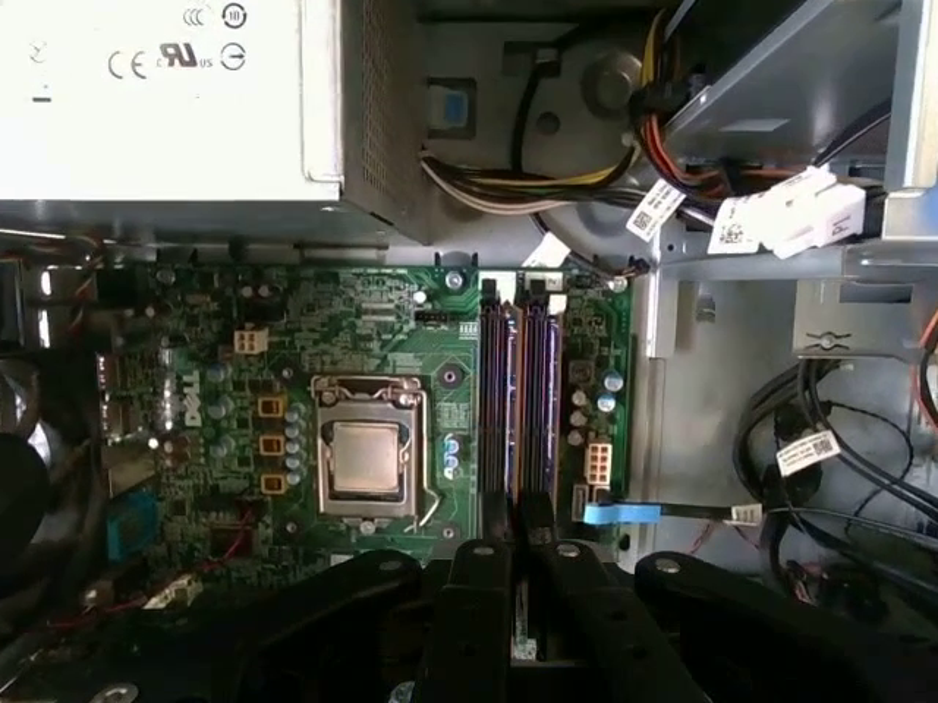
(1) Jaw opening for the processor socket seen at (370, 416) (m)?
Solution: 0.049
